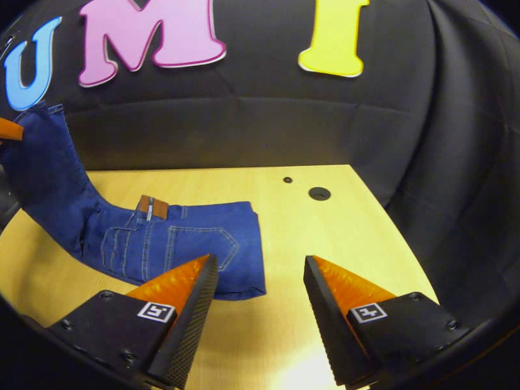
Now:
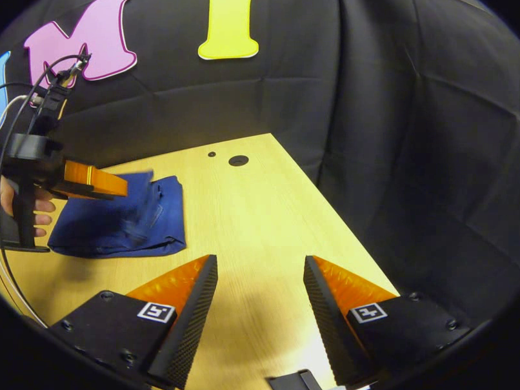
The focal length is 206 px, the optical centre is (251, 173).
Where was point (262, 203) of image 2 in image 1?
[348, 251]
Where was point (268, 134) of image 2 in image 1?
[347, 166]
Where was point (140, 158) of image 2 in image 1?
[202, 168]
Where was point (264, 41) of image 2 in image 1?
[368, 61]
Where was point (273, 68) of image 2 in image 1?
[370, 94]
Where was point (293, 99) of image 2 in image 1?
[383, 132]
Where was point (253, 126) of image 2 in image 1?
[334, 154]
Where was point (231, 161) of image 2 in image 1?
[308, 190]
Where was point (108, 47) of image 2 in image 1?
[190, 30]
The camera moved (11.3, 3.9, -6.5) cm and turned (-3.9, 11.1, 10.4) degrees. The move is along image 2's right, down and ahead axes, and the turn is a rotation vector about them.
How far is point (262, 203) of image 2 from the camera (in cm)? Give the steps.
Same point in image 1: (348, 251)
Lens distortion: too large to triangulate
Depth by eye ≈ 43.3 cm
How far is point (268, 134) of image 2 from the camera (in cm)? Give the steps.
Same point in image 1: (347, 166)
Lens distortion: too large to triangulate
Depth by eye ≈ 69.4 cm
